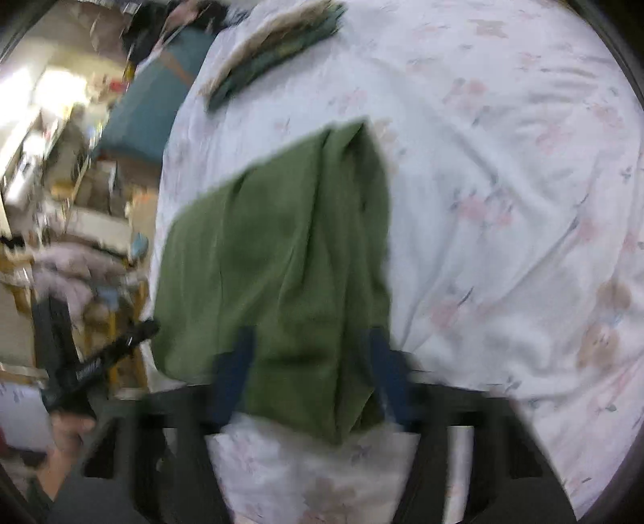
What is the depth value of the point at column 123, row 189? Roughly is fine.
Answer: Close to 72 cm.
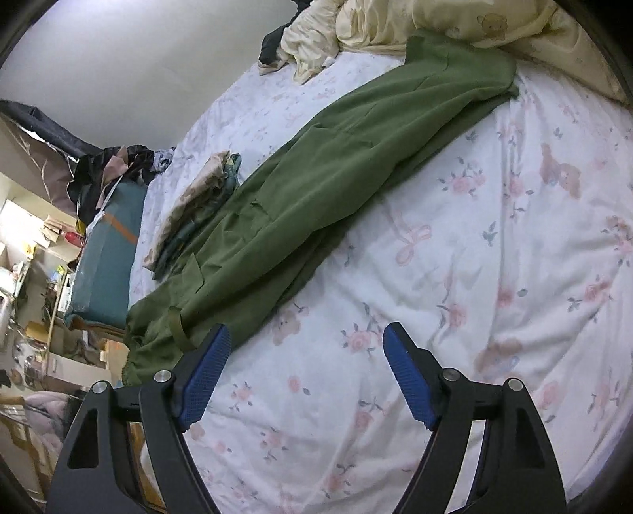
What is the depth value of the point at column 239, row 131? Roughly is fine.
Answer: Close to 58 cm.
